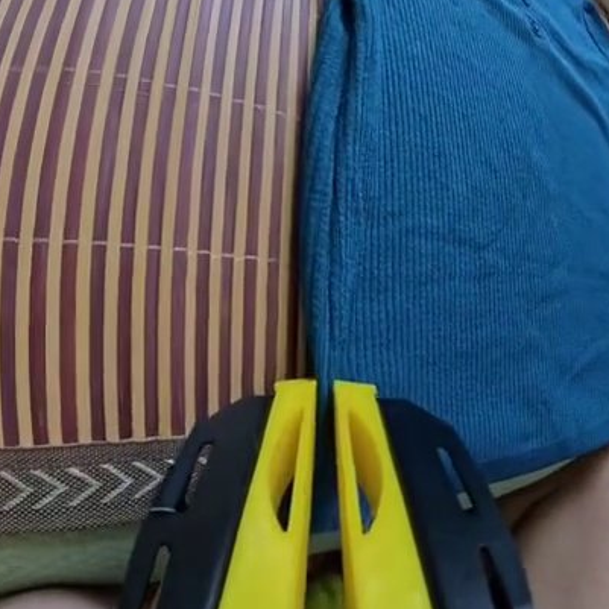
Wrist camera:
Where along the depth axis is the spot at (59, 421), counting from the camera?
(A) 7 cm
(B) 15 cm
B
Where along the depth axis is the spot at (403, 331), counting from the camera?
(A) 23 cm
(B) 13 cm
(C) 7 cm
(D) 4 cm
A
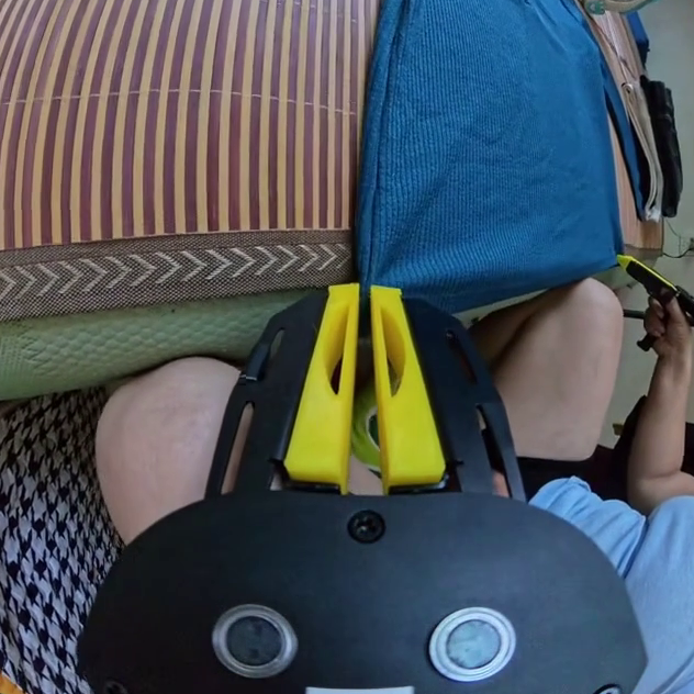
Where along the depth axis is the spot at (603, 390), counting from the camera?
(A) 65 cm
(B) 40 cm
B
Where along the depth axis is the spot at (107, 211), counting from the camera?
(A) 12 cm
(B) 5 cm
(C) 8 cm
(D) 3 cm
A
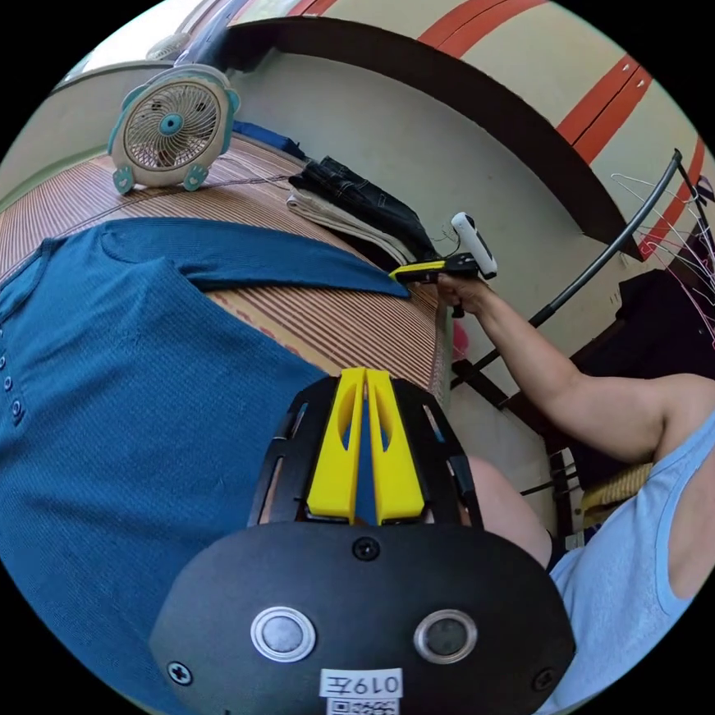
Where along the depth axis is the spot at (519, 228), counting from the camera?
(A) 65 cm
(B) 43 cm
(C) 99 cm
C
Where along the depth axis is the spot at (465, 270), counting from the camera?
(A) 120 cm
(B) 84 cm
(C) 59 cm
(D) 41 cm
D
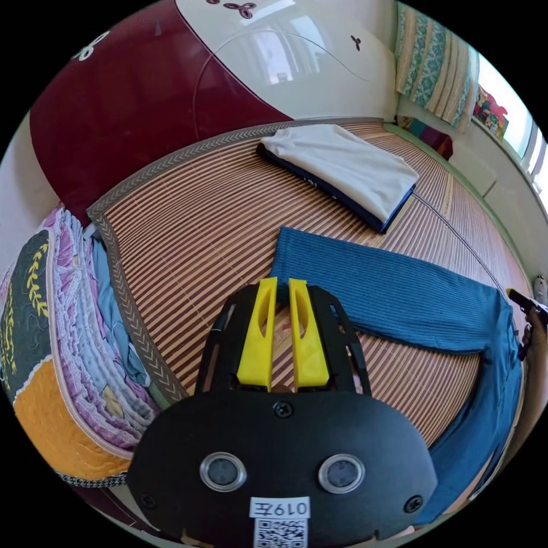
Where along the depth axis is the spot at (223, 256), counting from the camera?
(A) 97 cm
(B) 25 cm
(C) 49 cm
B
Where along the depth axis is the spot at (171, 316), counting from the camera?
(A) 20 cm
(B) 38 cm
A
